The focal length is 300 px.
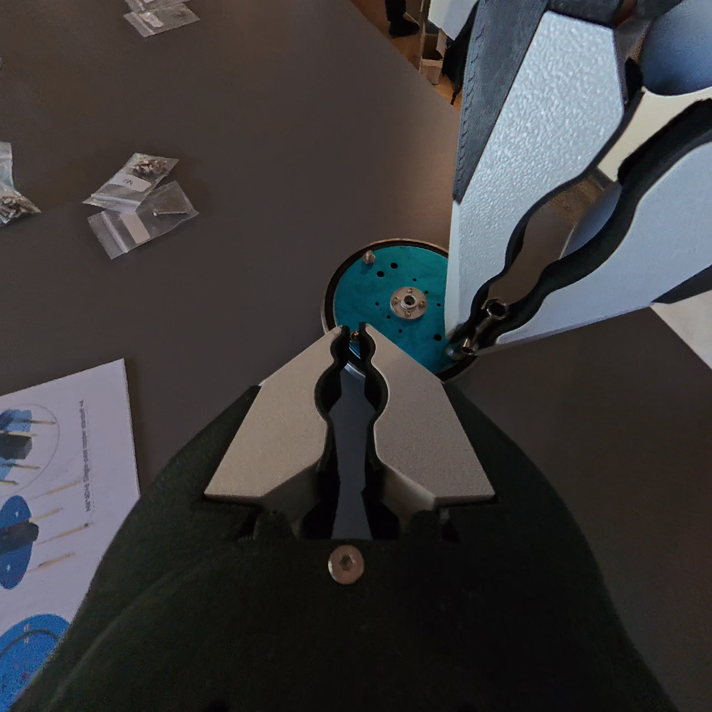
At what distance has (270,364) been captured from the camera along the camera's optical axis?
0.17 m

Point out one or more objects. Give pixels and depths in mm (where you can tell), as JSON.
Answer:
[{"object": "printed sheet", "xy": [65, 481], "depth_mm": 149}, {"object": "wrench", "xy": [483, 325], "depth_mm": 118}, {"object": "blue round disc", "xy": [381, 289], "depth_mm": 166}, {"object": "small stud", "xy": [354, 336]}, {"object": "metal hub", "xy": [408, 302], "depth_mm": 164}]

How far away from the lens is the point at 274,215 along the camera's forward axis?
0.22 meters

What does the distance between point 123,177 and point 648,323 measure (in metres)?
0.38

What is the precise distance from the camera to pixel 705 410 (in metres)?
0.17

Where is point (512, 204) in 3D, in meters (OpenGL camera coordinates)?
(0.044, 0.043, -0.084)

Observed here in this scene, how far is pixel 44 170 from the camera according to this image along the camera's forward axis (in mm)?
225

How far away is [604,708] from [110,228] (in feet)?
0.96

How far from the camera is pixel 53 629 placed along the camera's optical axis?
127 mm

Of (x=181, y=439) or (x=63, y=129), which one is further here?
(x=63, y=129)

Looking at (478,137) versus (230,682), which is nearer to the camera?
(230,682)

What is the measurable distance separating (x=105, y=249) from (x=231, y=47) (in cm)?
25.3

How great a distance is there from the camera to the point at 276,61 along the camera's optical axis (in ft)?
0.94

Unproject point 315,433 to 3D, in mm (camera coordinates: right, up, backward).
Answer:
(-11, -21, -79)

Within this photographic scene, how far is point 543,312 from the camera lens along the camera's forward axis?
3.96 inches

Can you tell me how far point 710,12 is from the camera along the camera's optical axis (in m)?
0.06

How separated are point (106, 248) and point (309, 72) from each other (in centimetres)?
24.7

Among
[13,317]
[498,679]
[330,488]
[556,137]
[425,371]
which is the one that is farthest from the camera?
[13,317]
